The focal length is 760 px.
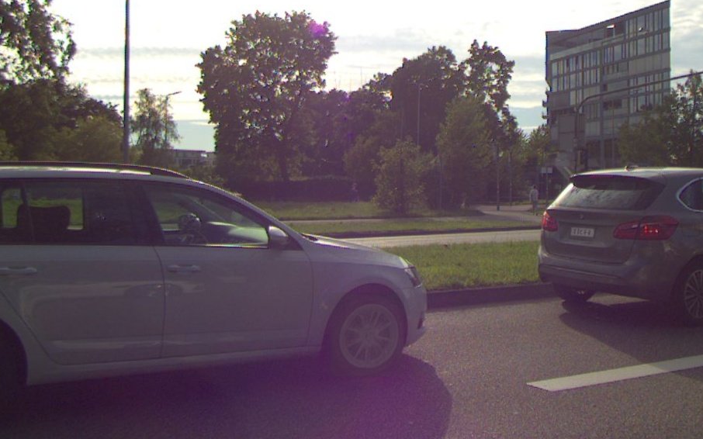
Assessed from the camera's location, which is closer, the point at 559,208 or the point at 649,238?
the point at 649,238

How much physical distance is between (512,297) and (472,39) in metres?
71.7

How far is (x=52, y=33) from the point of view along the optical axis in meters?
21.1

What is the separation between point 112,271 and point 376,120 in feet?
243

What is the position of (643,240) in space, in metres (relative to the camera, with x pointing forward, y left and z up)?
(7.54, -2.88, -0.20)

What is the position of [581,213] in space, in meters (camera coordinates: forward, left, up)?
(7.96, -2.40, 0.07)

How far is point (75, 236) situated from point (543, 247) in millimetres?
5300

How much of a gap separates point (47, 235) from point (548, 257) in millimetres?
5238

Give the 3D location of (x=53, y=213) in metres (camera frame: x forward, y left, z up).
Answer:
(5.12, 1.99, 0.04)

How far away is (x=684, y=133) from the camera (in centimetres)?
7602

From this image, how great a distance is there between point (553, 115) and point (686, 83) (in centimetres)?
5189

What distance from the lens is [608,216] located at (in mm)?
7746

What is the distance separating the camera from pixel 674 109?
7919 centimetres

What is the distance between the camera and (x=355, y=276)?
5.55 m

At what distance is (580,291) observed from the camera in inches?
352

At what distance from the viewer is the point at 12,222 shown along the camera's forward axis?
5.05 meters

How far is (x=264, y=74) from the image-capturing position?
253ft

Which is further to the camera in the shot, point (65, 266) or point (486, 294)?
point (486, 294)

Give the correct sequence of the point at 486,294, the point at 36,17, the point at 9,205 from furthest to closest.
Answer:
1. the point at 36,17
2. the point at 486,294
3. the point at 9,205

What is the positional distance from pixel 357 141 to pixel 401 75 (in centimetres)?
856

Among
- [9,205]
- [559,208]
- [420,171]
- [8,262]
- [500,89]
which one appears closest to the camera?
[8,262]

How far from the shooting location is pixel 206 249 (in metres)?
5.04

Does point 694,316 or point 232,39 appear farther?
point 232,39
